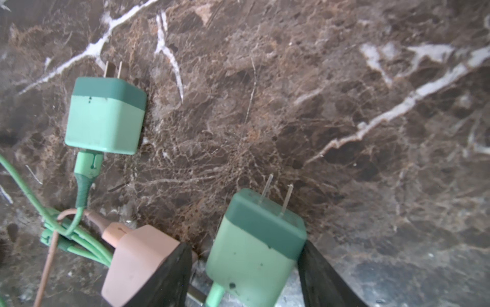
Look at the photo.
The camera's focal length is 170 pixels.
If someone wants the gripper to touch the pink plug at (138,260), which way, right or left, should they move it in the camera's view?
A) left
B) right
A
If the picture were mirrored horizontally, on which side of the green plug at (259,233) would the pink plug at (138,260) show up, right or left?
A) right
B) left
A
